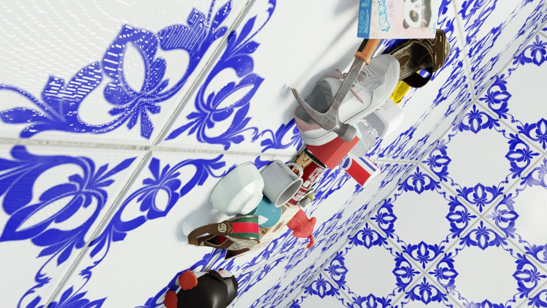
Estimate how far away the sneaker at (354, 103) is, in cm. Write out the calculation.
Opposite edges: (298, 129), (399, 62)
Actual span parallel to the image plane ≈ 22.7 cm
Span in pixels = sqrt((399 - 298)^2 + (129 - 62)^2) = 121 px
Focal length ≈ 450 px
Distance = focal length * actual span / span in pixels = 450 * 22.7 / 121 = 84.4 cm
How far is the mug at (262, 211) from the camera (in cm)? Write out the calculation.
Opposite edges: (244, 215), (281, 208)
Actual span parallel to the image plane ≈ 8.4 cm
Span in pixels = sqrt((281 - 244)^2 + (215 - 208)^2) = 38 px
Distance = focal length * actual span / span in pixels = 450 * 8.4 / 38 = 99.5 cm
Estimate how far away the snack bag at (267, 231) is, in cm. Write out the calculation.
Opposite edges: (226, 259), (295, 204)
Actual span parallel to the image plane ≈ 21.9 cm
Span in pixels = sqrt((295 - 226)^2 + (259 - 204)^2) = 88 px
Distance = focal length * actual span / span in pixels = 450 * 21.9 / 88 = 112.0 cm
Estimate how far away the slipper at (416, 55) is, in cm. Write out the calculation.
Opposite edges: (399, 72), (449, 44)
Actual span parallel to the image plane ≈ 13.2 cm
Span in pixels = sqrt((449 - 399)^2 + (72 - 44)^2) = 57 px
Distance = focal length * actual span / span in pixels = 450 * 13.2 / 57 = 104.2 cm
